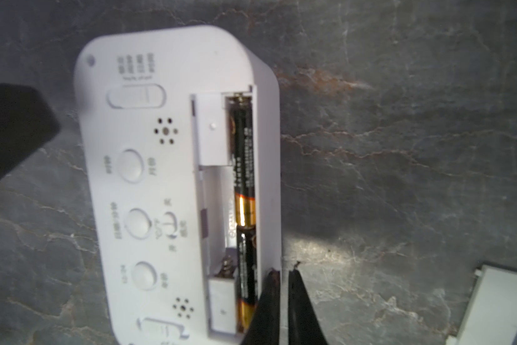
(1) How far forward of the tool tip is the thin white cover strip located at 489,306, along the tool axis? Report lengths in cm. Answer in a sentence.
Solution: Looking down the gripper's axis, the fingertips are behind the thin white cover strip located at 489,306 by 0.6 cm.
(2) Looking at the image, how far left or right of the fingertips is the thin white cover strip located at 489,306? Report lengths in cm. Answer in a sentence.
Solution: With respect to the gripper tips, the lateral displacement of the thin white cover strip located at 489,306 is 10.8 cm to the right.
